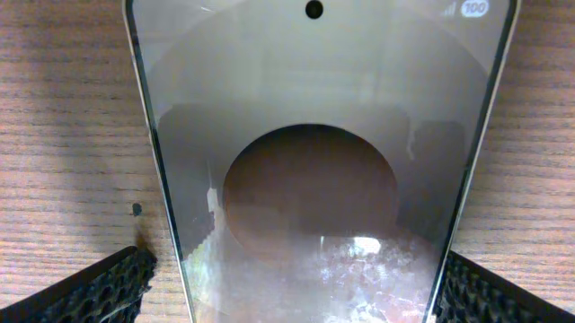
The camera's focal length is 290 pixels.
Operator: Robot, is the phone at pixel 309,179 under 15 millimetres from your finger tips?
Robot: no
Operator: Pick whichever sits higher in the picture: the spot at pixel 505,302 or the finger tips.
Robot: the finger tips
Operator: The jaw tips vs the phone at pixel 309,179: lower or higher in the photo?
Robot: lower
